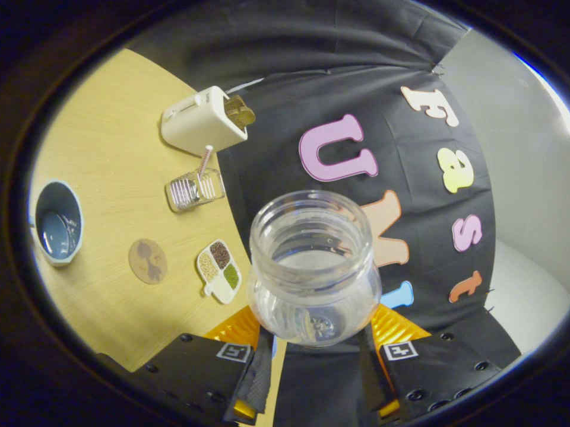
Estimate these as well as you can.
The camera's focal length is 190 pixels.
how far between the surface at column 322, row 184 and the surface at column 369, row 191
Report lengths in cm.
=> 19.1 centimetres.
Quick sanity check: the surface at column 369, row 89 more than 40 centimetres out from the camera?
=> Yes.
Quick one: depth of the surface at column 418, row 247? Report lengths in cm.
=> 68.2 centimetres.
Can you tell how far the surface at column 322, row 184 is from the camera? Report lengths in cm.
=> 75.1 centimetres.
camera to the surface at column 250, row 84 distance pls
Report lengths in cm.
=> 81.5 centimetres.
